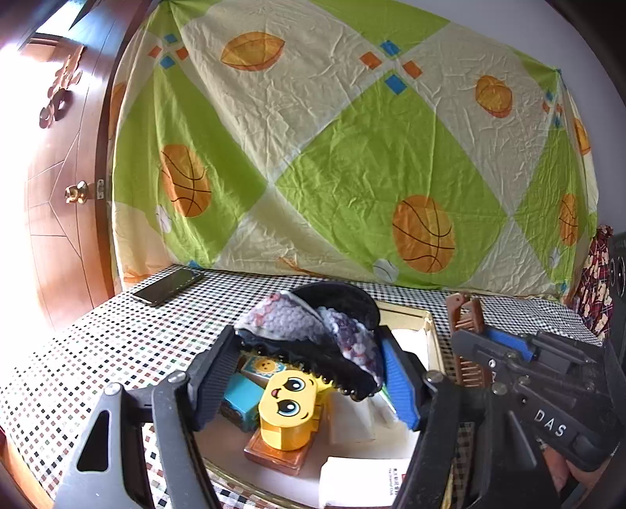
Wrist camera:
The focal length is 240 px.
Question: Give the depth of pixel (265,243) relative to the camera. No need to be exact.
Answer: 49 centimetres

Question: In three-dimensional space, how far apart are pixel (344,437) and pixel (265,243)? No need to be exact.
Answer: 40 centimetres

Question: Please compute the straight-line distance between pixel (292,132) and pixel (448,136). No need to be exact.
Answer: 32 centimetres

